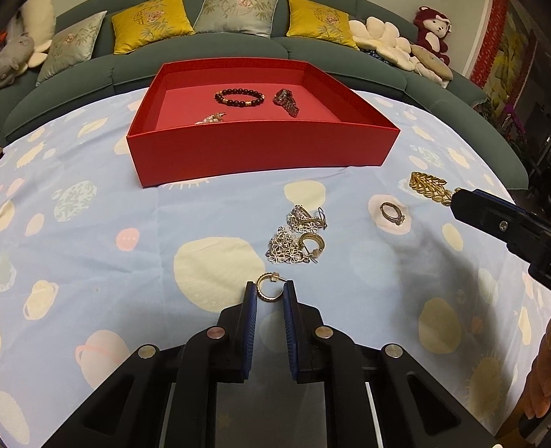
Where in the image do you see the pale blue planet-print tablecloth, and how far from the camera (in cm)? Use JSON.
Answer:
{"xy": [87, 244], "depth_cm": 12.2}

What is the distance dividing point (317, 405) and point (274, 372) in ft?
0.101

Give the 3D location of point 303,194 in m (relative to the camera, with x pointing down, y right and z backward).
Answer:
(-0.023, 0.022, -0.177)

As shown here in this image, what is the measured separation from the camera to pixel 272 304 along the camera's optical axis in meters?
0.122

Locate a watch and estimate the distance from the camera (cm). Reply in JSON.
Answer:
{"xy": [286, 101], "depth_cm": 27.6}

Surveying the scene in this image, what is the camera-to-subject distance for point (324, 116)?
0.278 metres

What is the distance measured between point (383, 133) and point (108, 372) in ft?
0.912

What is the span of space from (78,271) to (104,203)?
2.42 inches

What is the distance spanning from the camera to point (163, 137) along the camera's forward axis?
13.2 cm

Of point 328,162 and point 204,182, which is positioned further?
point 328,162

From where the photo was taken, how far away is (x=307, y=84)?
1.087ft

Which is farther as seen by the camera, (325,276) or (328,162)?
(328,162)

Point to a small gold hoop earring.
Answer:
(268,290)

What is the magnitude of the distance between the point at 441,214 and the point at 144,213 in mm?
278

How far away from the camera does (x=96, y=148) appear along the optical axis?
0.187 meters

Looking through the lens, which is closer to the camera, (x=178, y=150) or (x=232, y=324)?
(x=232, y=324)

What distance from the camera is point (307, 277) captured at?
0.445ft

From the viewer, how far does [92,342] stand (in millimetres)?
86

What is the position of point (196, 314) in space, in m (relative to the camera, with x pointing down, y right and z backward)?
(0.049, -0.043, -0.112)

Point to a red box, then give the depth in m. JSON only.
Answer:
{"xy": [262, 153], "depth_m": 0.172}

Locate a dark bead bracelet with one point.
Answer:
(239, 97)

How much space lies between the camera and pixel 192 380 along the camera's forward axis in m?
0.052
